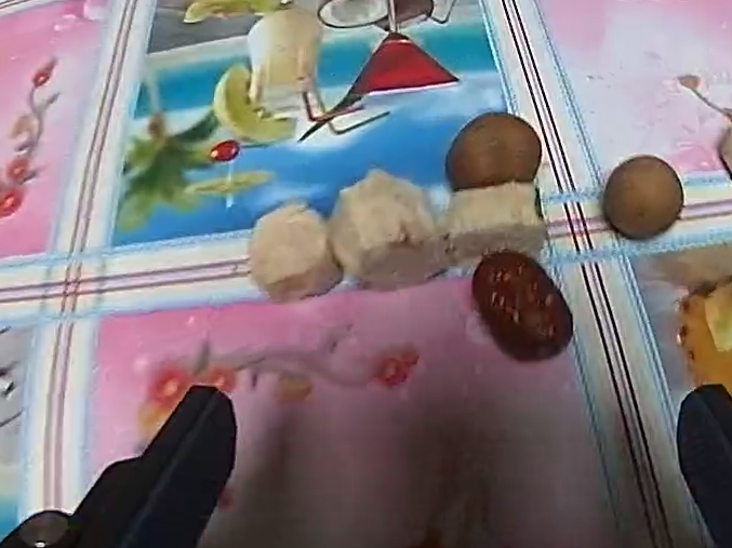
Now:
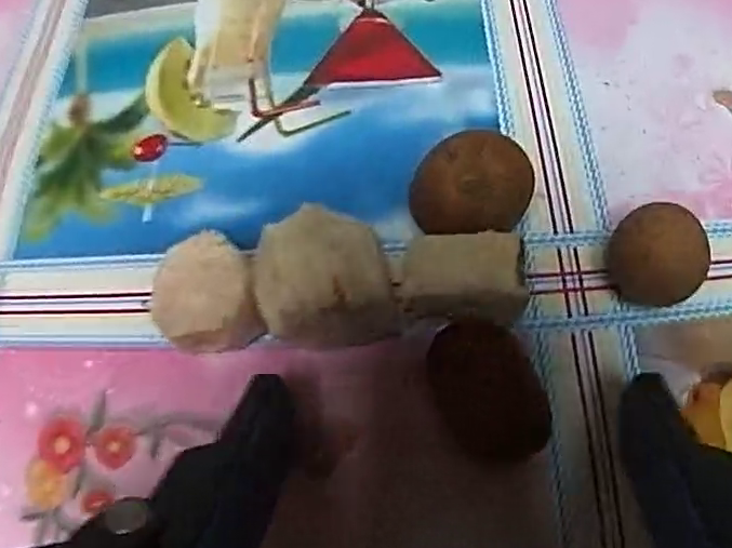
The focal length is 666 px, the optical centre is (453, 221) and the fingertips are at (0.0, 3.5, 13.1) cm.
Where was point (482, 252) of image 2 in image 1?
[509, 198]
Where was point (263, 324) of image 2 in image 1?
[342, 269]
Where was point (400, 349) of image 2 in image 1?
[448, 282]
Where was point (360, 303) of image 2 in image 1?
[421, 239]
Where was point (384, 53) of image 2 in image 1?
[410, 66]
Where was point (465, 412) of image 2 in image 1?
[505, 324]
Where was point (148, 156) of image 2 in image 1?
[224, 157]
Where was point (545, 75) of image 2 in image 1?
[541, 74]
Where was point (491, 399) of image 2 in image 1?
[524, 313]
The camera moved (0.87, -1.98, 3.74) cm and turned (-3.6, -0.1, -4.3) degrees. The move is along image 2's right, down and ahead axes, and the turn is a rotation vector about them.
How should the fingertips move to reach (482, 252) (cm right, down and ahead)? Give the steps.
Same point in image 1: (509, 198)
Lens distortion: small
With the camera's turn undone = (509, 198) rotated by (3.6, 0.1, 4.3) degrees = (514, 160)
Parallax in y = 160 − 252 = -92 px
Pixels from centre = 160 − 221 = -61 px
Depth = (focal length × move down − pixels from centre × move ahead) ÷ parallax = (666 × (-1.98) − (-61) × 3.74) ÷ (-92) = (-1318.68 − (-228.14)) ÷ (-92) = -1090.54 ÷ (-92) = 11.9 cm
Right of the camera = (x − centre x) × depth ÷ focal length = (482 − 453) × 11.9 ÷ 666 = 0.5 cm
Down from the camera = (y − centre y) × depth ÷ focal length = (252 − 221) × 11.9 ÷ 666 = 0.6 cm
Offset = (right, down, depth) − fingertips = (0.5, 0.6, 11.9) − (0.0, 3.5, 13.1) = (0.5, -2.9, -1.2) cm
Is that point where the fingertips would close? no
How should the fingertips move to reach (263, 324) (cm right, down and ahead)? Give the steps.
Same point in image 1: (342, 269)
Lens distortion: small
With the camera's turn undone = (342, 269) rotated by (3.6, 0.1, 4.3) degrees = (342, 219)
Parallax in y = 219 − 324 = -105 px
Pixels from centre = 219 − 221 = -2 px
Depth = (focal length × move down − pixels from centre × move ahead) ÷ parallax = (666 × (-1.98) − (-2) × 3.74) ÷ (-105) = (-1318.68 − (-7.48)) ÷ (-105) = -1311.2 ÷ (-105) = 12.5 cm
Right of the camera = (x − centre x) × depth ÷ focal length = (263 − 453) × 12.5 ÷ 666 = -3.6 cm
Down from the camera = (y − centre y) × depth ÷ focal length = (324 − 221) × 12.5 ÷ 666 = 1.9 cm
Offset = (right, down, depth) − fingertips = (-3.6, 1.9, 12.5) − (0.0, 3.5, 13.1) = (-3.6, -1.6, -0.6) cm
Is that point where the fingertips would close? maybe
